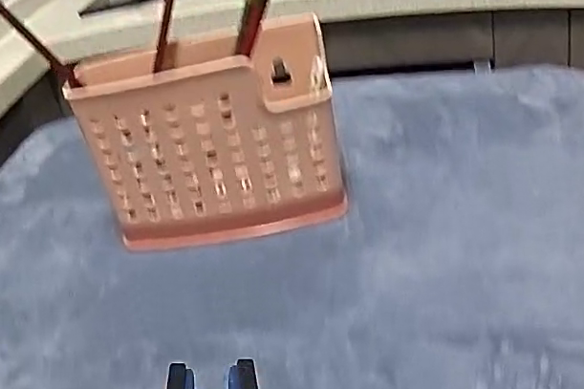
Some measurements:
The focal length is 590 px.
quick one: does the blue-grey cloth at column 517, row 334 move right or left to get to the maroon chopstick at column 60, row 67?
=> left
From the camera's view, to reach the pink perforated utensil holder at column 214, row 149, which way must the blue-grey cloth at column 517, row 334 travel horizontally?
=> left
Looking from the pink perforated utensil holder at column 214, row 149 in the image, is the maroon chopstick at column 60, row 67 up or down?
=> up
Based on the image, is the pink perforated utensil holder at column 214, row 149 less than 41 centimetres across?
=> yes
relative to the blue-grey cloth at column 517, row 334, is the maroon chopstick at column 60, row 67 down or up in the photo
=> up
